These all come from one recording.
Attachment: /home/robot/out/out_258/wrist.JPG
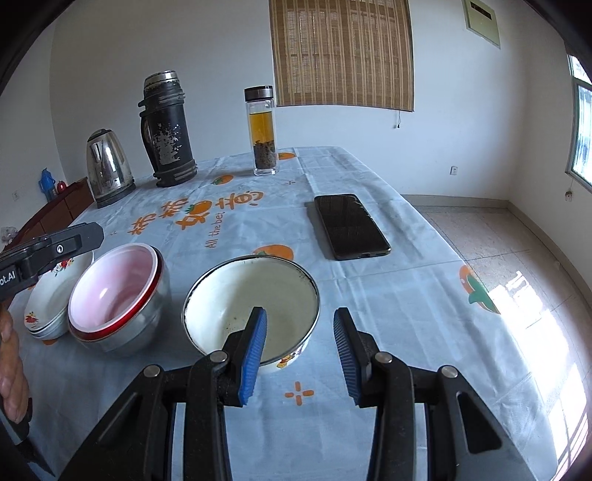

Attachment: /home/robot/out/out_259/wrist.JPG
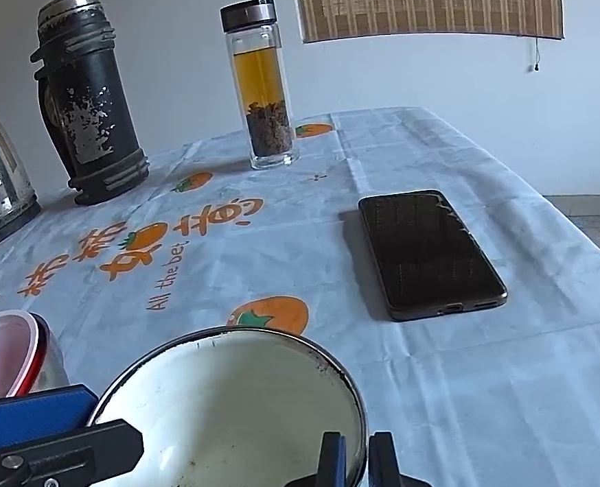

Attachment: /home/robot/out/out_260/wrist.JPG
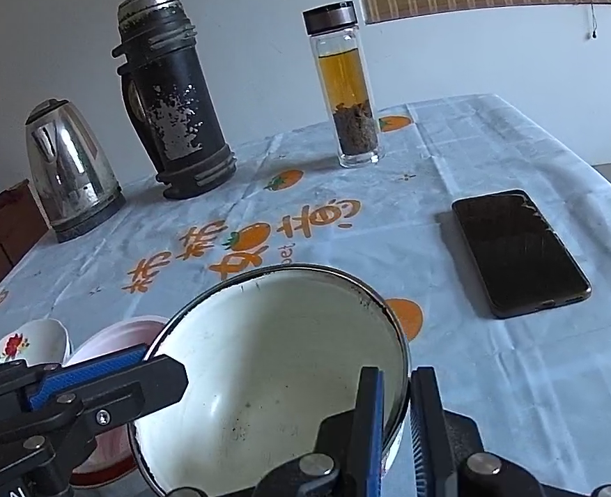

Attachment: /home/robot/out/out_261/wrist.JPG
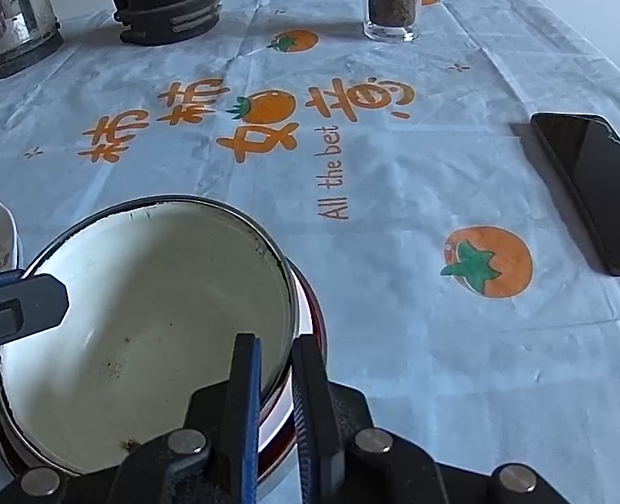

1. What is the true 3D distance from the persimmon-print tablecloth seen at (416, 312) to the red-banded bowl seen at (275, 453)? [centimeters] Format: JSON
{"answer_cm": 12.3}
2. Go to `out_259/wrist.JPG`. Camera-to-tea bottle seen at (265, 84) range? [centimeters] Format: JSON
{"answer_cm": 49.3}
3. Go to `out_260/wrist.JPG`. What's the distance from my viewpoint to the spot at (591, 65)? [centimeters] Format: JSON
{"answer_cm": 150.6}
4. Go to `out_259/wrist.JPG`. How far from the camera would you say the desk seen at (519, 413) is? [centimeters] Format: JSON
{"answer_cm": 16.2}
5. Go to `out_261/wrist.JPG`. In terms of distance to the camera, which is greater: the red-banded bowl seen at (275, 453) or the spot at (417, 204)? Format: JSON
{"answer": "spot at (417, 204)"}
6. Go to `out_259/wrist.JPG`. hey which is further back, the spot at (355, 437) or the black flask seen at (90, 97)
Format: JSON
{"answer": "black flask seen at (90, 97)"}
